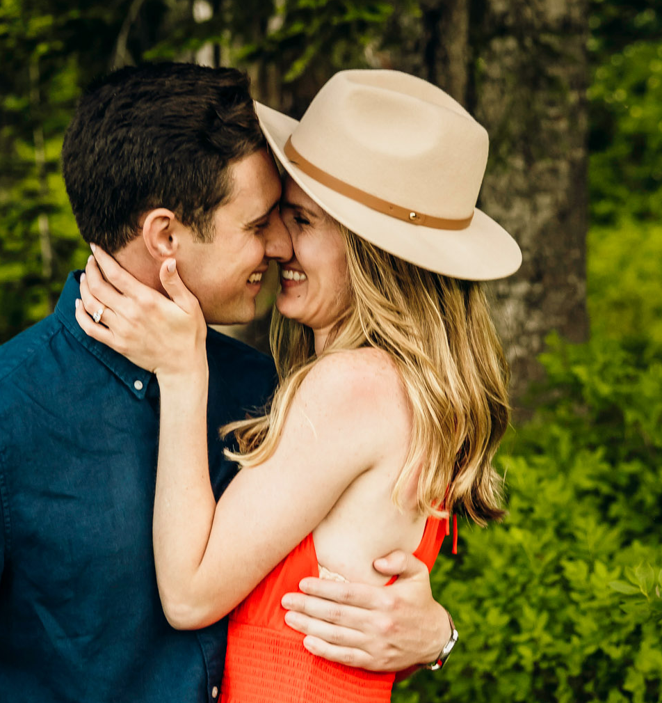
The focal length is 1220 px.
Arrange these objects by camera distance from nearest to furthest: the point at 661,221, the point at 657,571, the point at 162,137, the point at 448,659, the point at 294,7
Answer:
1. the point at 162,137
2. the point at 657,571
3. the point at 448,659
4. the point at 294,7
5. the point at 661,221

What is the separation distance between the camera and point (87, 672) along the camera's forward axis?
6.23ft

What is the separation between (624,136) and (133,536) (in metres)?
15.5

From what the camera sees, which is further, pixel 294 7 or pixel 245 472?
pixel 294 7

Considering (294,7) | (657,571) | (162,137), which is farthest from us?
(294,7)

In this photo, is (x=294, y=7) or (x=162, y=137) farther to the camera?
(x=294, y=7)

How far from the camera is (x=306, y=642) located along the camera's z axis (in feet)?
6.72

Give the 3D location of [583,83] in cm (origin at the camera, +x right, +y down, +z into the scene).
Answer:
(126, -133, 634)

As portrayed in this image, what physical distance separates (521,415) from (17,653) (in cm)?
414

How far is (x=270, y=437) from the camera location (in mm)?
2041

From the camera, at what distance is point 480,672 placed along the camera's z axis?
11.7ft

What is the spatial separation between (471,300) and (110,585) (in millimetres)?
846

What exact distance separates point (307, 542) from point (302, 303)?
45 cm

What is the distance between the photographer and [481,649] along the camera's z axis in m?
3.65

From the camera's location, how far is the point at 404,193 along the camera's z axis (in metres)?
2.16

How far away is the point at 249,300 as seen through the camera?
83.9 inches

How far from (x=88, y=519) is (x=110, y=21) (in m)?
4.27

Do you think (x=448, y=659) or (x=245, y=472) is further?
(x=448, y=659)

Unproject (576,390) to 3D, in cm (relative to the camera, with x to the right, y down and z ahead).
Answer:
(104, 17, 523)

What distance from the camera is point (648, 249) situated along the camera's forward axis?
13099mm

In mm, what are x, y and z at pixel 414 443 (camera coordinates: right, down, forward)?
(141, 157, 2086)

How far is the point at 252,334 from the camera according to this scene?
5522mm

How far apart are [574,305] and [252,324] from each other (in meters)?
1.68
